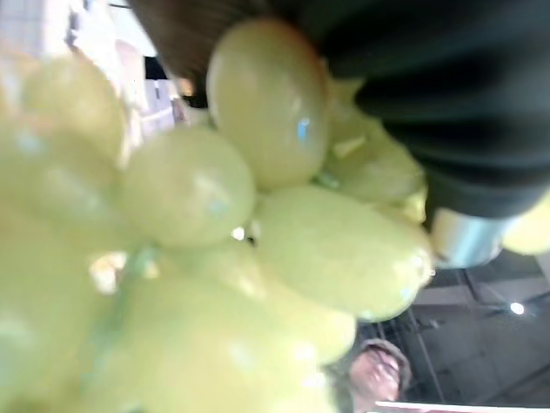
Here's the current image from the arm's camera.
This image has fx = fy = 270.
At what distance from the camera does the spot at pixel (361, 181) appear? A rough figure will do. 3 in.
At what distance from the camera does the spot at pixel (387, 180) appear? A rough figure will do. 3 in.
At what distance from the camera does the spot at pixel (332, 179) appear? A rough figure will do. 3 in.
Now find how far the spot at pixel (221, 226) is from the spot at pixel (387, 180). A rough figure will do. 2 in.
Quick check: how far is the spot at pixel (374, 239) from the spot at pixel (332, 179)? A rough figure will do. 1 in.
